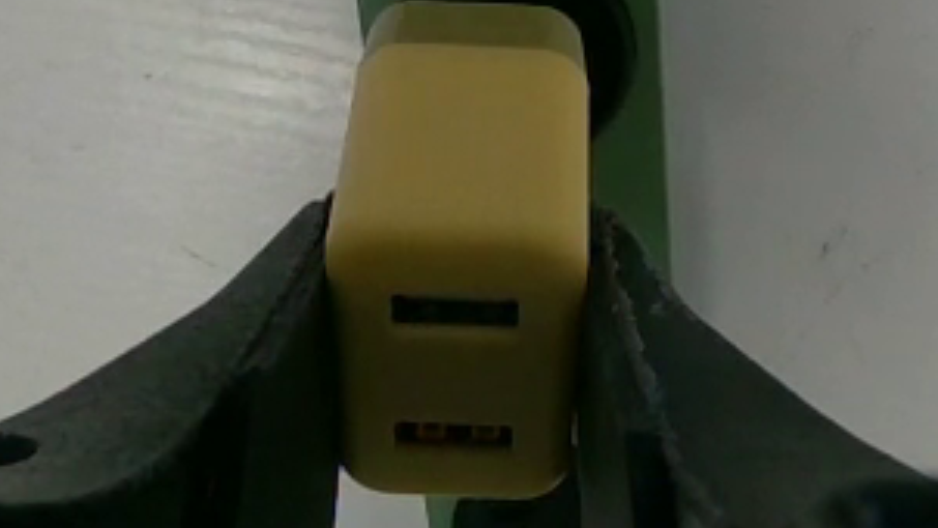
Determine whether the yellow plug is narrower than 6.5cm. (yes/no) yes
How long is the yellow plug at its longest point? 5.7cm
